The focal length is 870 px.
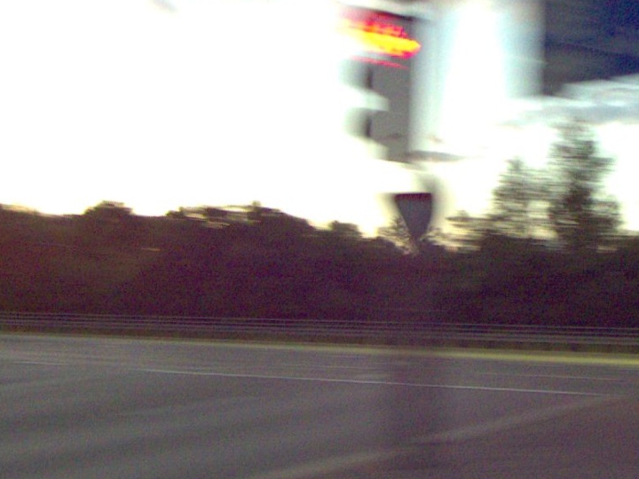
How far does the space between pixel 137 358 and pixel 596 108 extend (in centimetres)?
2051

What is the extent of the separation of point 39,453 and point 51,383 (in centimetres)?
882

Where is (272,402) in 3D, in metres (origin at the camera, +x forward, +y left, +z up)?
(14.05, 0.75, -2.53)

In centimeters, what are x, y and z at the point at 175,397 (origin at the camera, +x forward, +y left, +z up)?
(1469, 240, -256)

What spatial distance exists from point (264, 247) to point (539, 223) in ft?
57.7

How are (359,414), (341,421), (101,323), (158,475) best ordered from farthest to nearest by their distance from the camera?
(101,323) > (359,414) > (341,421) > (158,475)

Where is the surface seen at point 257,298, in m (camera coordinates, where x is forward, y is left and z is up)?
(50.57, 3.45, -3.27)

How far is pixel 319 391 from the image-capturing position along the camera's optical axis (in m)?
16.2

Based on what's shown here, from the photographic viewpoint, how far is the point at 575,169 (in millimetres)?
46764

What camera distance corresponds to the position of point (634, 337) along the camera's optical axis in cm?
4224

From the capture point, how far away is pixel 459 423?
11.4 meters

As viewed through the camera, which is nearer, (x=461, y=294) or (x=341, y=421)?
(x=341, y=421)

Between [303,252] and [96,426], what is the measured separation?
39.7 meters

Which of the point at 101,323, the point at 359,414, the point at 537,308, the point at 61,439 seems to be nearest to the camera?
the point at 61,439

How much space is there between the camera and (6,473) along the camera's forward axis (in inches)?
306

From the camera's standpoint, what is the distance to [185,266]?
53412 mm

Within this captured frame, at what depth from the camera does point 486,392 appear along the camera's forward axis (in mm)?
16074

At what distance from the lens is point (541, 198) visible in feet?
156

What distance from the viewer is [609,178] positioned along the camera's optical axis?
157 feet

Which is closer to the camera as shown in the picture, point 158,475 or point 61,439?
point 158,475

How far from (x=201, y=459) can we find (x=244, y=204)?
158 ft

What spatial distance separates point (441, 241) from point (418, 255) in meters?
0.21

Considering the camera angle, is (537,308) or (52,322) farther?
(52,322)
